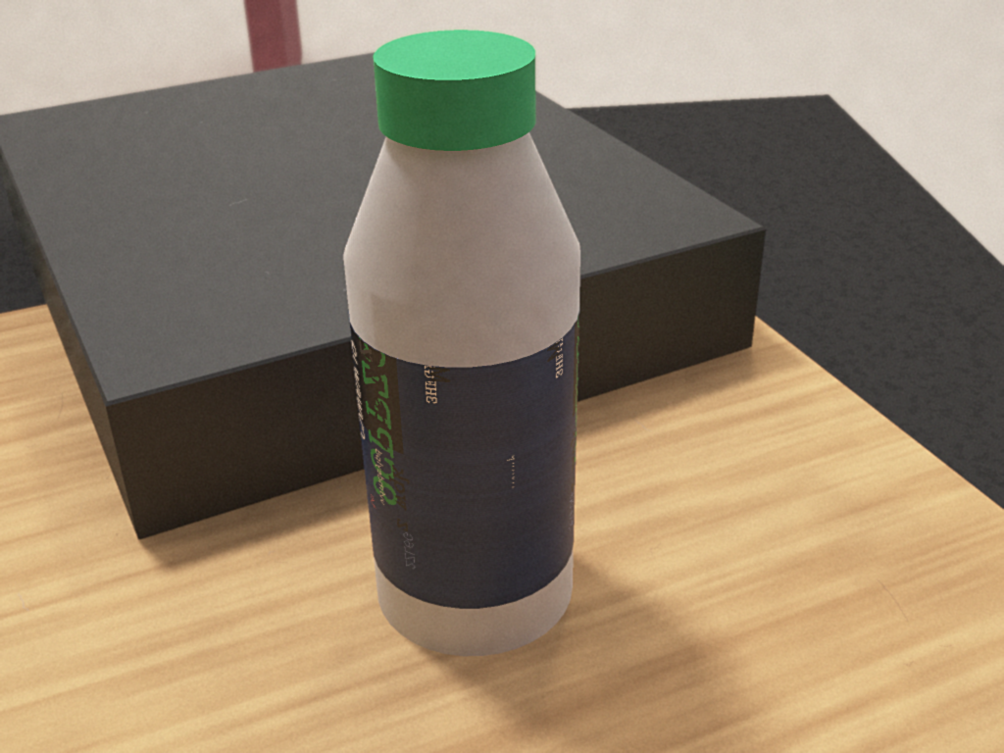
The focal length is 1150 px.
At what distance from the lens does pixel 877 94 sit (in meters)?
3.049

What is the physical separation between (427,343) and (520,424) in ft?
0.088

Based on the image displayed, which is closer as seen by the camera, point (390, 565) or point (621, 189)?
point (390, 565)

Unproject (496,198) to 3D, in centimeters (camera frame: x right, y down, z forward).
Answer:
(-0.1, -3.3, 21.2)

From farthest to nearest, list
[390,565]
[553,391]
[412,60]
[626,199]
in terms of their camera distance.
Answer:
1. [626,199]
2. [390,565]
3. [553,391]
4. [412,60]

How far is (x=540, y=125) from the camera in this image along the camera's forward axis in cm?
42.5

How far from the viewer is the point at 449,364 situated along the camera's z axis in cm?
22.1

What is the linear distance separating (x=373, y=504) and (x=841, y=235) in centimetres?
26.0

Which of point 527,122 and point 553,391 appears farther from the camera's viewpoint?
point 553,391

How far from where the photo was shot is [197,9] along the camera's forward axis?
3841 millimetres

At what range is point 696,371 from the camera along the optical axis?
364 mm

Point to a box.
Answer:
(249,279)

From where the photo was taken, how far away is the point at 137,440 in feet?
0.933

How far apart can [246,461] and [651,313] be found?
0.416ft

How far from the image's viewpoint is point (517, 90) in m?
0.206

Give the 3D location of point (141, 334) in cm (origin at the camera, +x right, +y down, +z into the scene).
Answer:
(-9.4, -1.1, 30.2)

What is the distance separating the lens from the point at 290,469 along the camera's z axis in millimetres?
311

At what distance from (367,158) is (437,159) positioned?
19.8 cm
